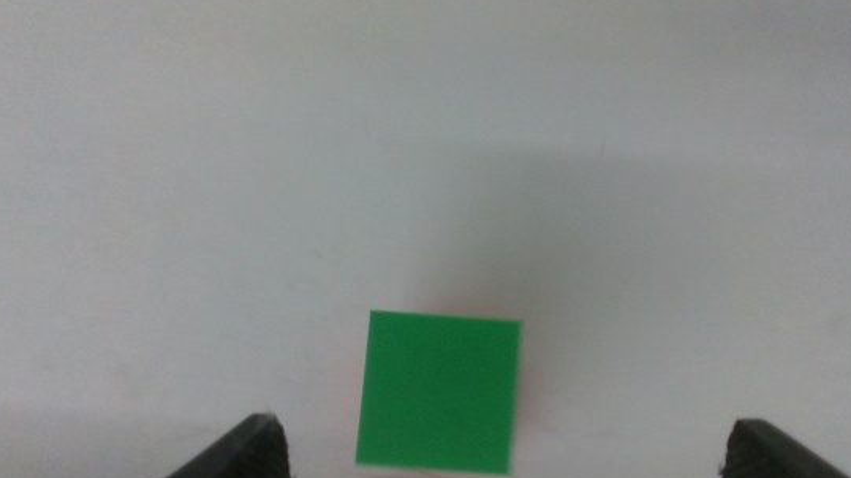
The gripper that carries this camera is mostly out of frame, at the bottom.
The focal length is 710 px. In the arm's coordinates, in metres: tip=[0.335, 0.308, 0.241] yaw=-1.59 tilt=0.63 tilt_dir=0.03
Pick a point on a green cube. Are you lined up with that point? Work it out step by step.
Green cube: at (438, 390)
Going straight down, the gripper lands at: (501, 471)
Offset right in the image ≈ -0.020 m
Offset up in the image ≈ 0.026 m
Image right, in the arm's axes = (cos(yaw), sin(yaw)) = (cos(-1.59), sin(-1.59)) = (-0.019, -1.000)
Image up, in the arm's axes = (-sin(yaw), cos(yaw)) = (1.000, -0.019)
Move = offset right × image right + offset up × image up = -0.020 × (-0.019, -1.000) + 0.026 × (1.000, -0.019) = (0.026, 0.020) m
Goal = tip + move = (0.335, 0.308) + (0.026, 0.020) = (0.361, 0.328) m
Length of the move = √(0.026² + 0.020²) = 0.033 m
Lined up (within 0.02 m)? 0.033 ≥ 0.02, so no
